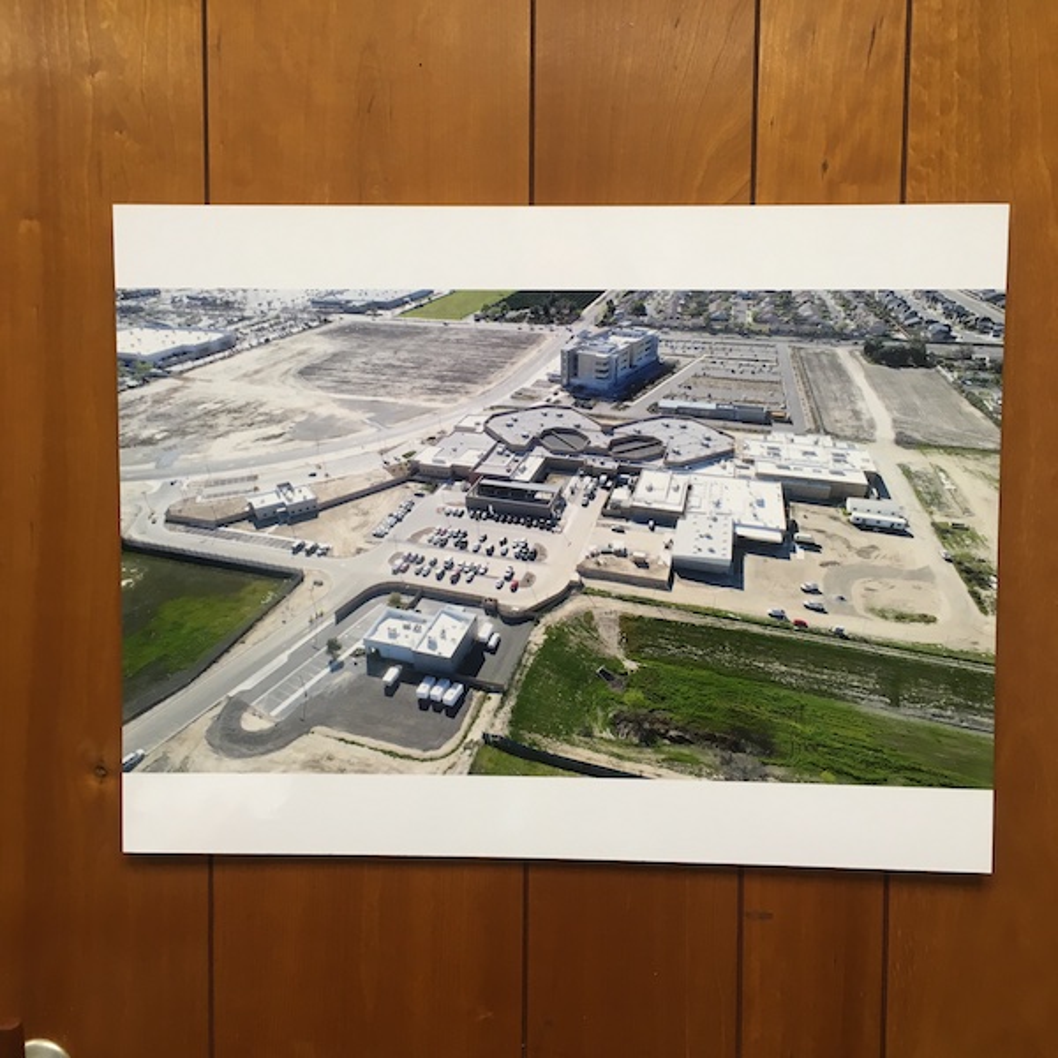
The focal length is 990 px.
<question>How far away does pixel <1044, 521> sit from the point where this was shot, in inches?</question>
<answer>The distance between the lens and pixel <1044, 521> is 21.9in.</answer>
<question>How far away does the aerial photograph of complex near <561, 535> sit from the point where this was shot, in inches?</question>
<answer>The distance between the lens and the aerial photograph of complex near <561, 535> is 22.2in.</answer>
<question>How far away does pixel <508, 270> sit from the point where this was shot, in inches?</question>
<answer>The distance between the lens and pixel <508, 270> is 22.0in.</answer>
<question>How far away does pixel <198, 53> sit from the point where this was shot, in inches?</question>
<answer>The distance between the lens and pixel <198, 53> is 22.3in.</answer>
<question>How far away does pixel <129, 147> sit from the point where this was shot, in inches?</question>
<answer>The distance between the lens and pixel <129, 147> is 22.3in.</answer>
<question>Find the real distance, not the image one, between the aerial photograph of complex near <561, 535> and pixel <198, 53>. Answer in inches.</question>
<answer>The distance separating the aerial photograph of complex near <561, 535> and pixel <198, 53> is roughly 13.6in.</answer>
